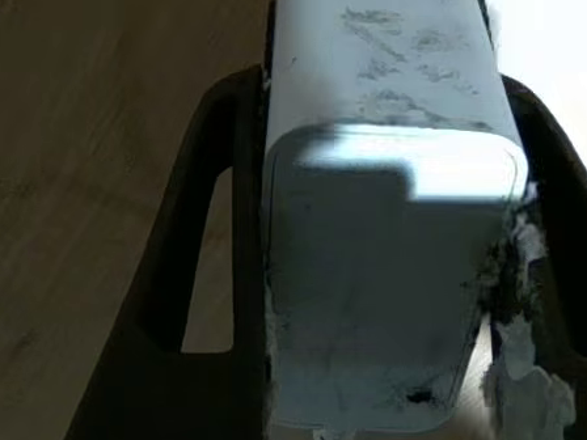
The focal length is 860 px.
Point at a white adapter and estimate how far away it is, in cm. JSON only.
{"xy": [393, 159], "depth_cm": 9.1}
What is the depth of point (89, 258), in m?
0.199
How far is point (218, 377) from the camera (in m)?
0.077
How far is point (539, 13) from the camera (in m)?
0.176
